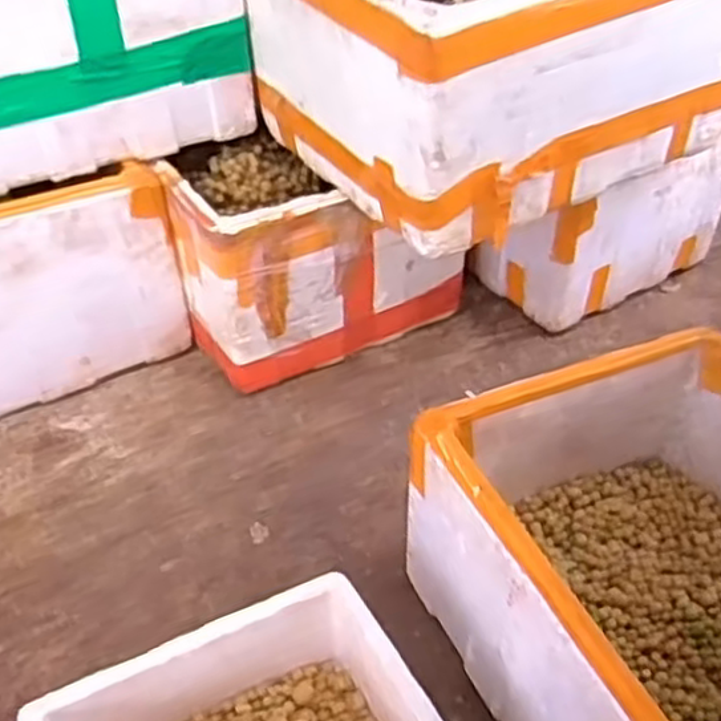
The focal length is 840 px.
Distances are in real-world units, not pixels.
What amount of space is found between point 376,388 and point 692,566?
589 mm

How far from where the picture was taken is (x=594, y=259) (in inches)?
54.23

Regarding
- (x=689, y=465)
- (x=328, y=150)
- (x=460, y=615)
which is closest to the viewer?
(x=460, y=615)

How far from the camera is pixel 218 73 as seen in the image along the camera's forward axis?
126.0 cm

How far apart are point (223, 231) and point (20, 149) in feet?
0.878

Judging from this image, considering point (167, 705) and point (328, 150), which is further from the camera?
point (328, 150)

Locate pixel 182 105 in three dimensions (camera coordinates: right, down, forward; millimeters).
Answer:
(-232, -333, 1257)

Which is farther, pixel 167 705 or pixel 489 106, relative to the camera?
pixel 489 106

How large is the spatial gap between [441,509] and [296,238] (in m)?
0.487

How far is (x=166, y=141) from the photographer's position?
4.164 ft

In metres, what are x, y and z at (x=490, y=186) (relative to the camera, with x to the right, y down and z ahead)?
(0.165, -0.209, 1.074)

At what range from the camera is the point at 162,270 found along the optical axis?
1306 mm

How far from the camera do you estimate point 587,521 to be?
102.0 cm

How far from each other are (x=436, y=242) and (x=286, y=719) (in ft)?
1.992

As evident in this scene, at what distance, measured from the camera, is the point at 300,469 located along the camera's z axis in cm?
122.9

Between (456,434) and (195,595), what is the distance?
41.1cm

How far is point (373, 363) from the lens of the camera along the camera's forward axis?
55.35 inches

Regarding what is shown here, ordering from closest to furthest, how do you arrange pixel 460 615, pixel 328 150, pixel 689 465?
pixel 460 615 → pixel 689 465 → pixel 328 150

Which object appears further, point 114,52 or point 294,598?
point 114,52

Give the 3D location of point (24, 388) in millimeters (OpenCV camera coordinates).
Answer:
(-469, 49, 1277)

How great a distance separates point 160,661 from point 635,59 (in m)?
0.888

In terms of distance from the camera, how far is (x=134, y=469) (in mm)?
1215

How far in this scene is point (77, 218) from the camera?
120.8 cm
